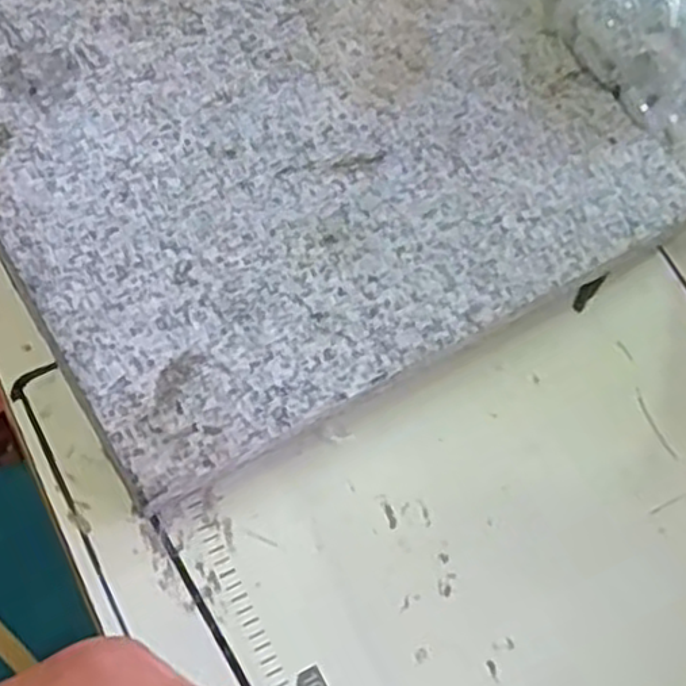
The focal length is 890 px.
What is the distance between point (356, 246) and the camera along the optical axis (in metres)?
0.395

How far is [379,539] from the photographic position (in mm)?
368

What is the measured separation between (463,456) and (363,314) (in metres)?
0.074

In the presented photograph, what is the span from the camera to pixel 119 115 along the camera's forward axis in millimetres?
398

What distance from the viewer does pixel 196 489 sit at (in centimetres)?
35.7

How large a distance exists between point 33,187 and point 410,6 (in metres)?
0.219

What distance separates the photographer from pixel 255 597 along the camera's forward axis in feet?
1.135

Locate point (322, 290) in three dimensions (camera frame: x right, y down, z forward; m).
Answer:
(-0.010, -0.023, 0.382)

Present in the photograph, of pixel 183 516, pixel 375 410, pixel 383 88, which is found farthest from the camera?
pixel 383 88

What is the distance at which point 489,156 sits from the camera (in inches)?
17.03

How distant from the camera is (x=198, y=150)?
40.0 cm

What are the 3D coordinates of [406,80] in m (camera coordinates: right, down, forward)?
(0.029, -0.128, 0.443)

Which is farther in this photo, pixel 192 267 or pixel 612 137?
pixel 612 137

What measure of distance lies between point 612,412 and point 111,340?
8.73 inches

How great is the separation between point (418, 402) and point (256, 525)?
0.091 m

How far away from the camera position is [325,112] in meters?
0.424

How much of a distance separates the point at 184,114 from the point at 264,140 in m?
0.039

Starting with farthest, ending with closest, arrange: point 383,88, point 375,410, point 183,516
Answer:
point 383,88
point 375,410
point 183,516

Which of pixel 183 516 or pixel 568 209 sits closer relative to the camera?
pixel 183 516

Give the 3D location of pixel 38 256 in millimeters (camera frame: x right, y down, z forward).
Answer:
(-128, -36, 359)

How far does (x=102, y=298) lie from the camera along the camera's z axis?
35.7 centimetres

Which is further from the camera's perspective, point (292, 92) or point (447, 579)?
point (292, 92)

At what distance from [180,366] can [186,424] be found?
0.025 metres
